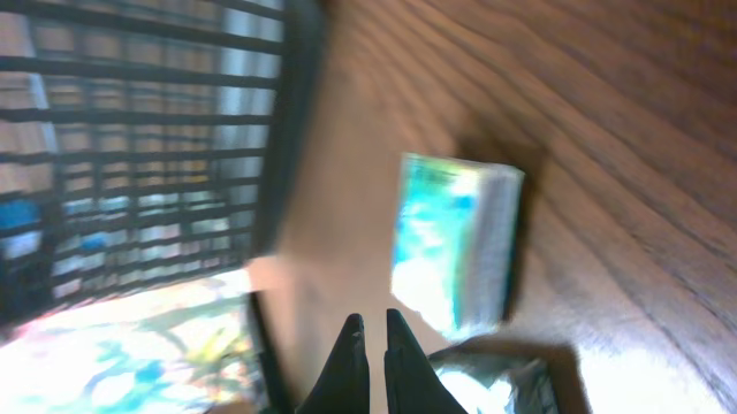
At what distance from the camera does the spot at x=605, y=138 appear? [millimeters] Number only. 128
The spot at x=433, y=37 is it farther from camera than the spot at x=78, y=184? no
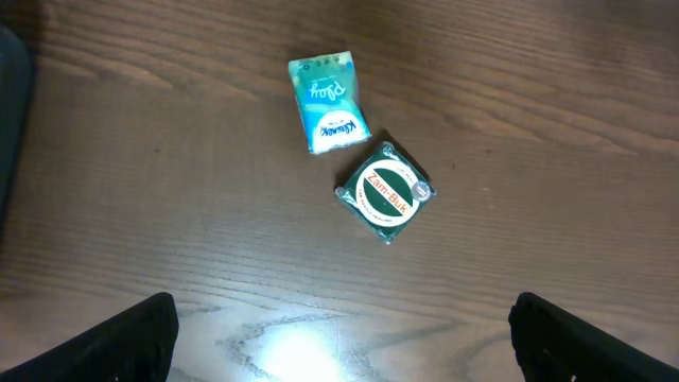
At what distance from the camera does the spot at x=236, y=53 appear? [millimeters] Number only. 298
